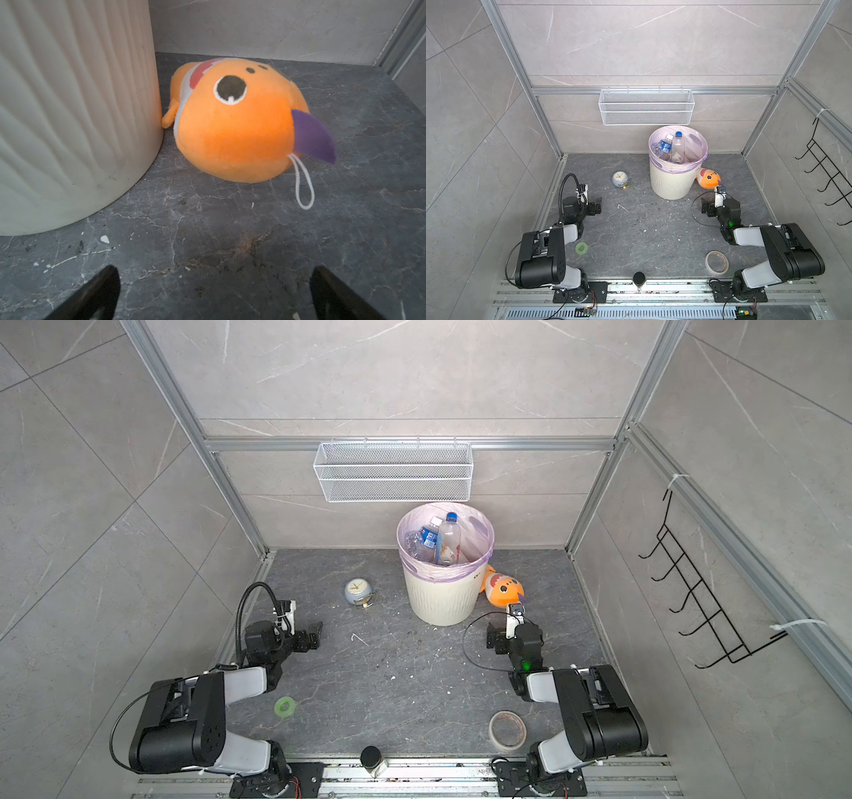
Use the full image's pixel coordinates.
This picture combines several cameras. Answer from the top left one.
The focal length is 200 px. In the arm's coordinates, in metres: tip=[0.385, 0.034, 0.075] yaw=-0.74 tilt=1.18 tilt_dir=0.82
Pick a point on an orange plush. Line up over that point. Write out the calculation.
Orange plush: pixel (239, 123)
Spot straight below the gripper: (210, 298)
Gap right in the picture: about 0.016 m
Gap up in the picture: about 0.081 m
Picture right, in the arm's axes = (cos(yaw), sin(yaw)) = (cos(-0.74), sin(-0.74)) = (0.738, -0.674)
Picture up, in the arm's axes = (-sin(yaw), cos(yaw)) = (0.674, 0.738)
Move = gap right * picture right + gap up * picture up = 0.016 * (0.738, -0.674) + 0.081 * (0.674, 0.738) = (0.066, 0.049) m
Target = tip + move = (0.385, 0.034) + (0.066, 0.049) = (0.451, 0.083) m
Length of the move = sqrt(0.066^2 + 0.049^2) = 0.082 m
Already lined up (within 0.02 m)? 0.082 >= 0.02, so no
